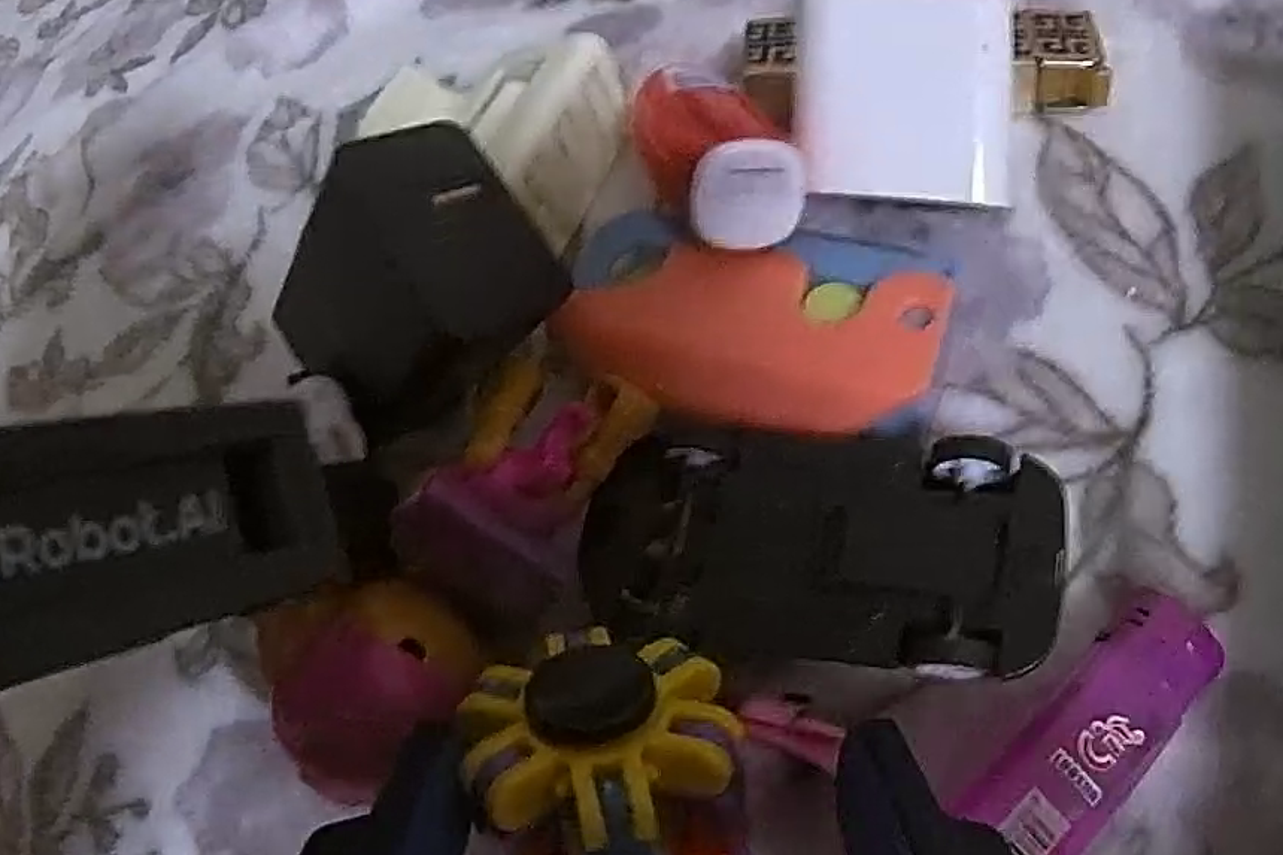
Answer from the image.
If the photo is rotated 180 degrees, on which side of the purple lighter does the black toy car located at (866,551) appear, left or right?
right
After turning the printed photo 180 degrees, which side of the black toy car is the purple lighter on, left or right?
left
